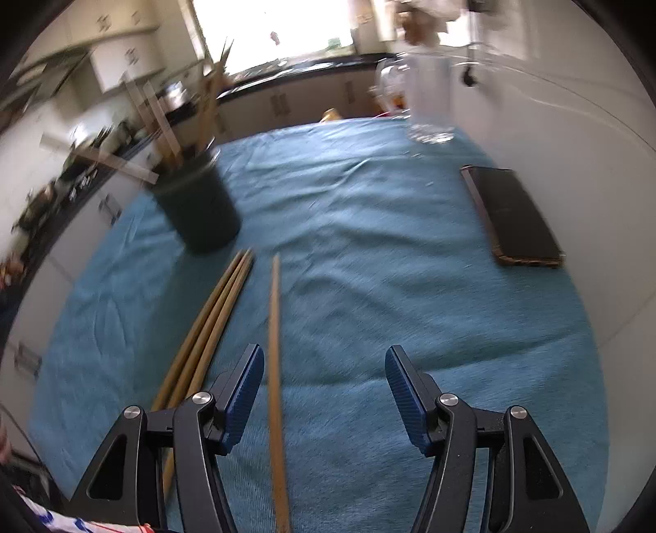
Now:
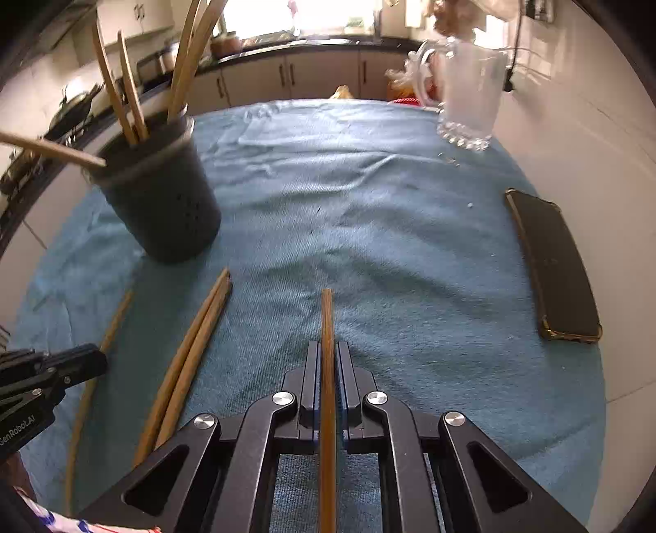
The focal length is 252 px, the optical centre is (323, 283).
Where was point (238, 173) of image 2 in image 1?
[249, 190]
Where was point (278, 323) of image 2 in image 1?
[288, 275]
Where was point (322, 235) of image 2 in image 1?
[316, 219]
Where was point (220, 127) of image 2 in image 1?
[231, 156]
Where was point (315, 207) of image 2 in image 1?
[309, 203]
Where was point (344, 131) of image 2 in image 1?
[330, 147]
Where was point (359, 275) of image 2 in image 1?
[343, 239]
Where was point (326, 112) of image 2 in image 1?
[315, 134]
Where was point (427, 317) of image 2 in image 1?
[394, 257]
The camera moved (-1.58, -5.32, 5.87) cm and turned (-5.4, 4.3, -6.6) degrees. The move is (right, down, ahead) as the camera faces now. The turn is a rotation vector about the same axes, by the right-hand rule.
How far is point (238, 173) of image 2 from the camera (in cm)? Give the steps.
Same point in image 1: (249, 190)
Lens distortion: too large to triangulate
Depth by eye: about 23.2 cm
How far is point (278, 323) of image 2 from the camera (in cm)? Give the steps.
Same point in image 1: (288, 275)
Lens distortion: small
Without the rotation = (288, 275) rotated by (5.4, -4.3, 6.6) degrees = (271, 246)
Parallax in y = 246 - 323 = -77 px
Pixels from centre = 246 - 283 = -37 px
Depth = (focal length * move down - pixels from centre * move ahead) / parallax = (252 * (-5.32) - (-37) * 5.87) / (-77) = (-1340.64 - (-217.19)) / (-77) = -1123.45 / (-77) = 14.6 cm
